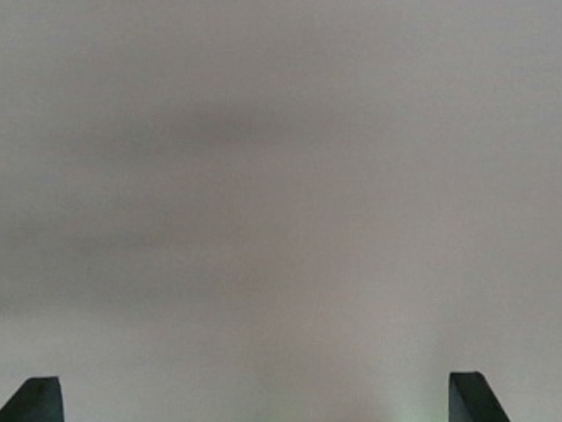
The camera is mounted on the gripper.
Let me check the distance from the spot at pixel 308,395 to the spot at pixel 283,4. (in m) 0.394 m
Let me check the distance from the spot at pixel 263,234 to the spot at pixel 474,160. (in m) 0.198 m
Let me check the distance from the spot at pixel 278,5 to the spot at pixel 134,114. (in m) 0.154 m
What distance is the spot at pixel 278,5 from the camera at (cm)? 50.2 cm
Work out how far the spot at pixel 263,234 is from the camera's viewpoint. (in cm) 60.0 cm
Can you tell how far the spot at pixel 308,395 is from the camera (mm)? 684 mm
